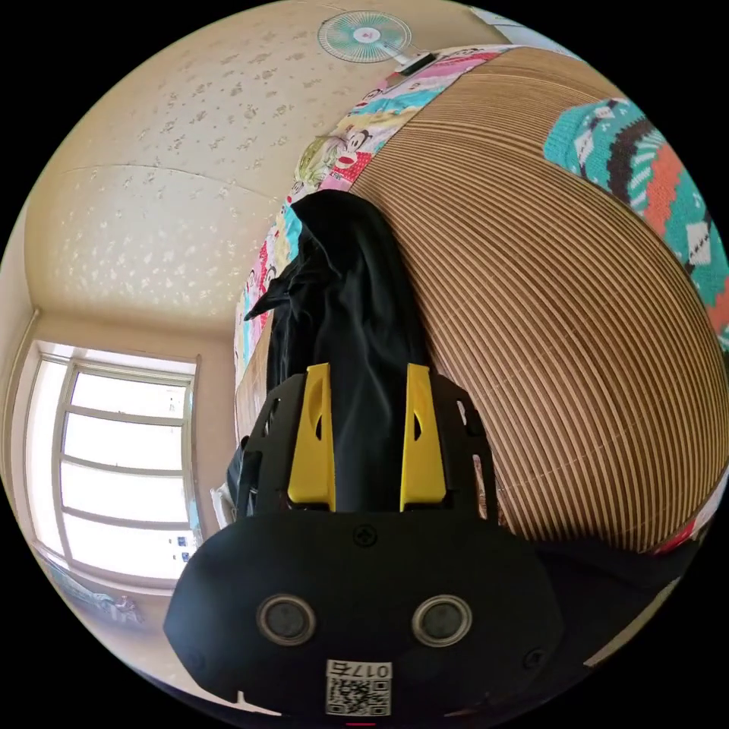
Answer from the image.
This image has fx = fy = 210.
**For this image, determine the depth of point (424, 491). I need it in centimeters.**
6.0 cm

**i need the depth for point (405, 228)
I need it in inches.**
11.4 in

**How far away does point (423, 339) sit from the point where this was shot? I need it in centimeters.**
25.5 cm

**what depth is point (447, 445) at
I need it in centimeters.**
7.3 cm

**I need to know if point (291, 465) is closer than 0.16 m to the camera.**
yes

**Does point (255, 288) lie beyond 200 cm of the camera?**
no

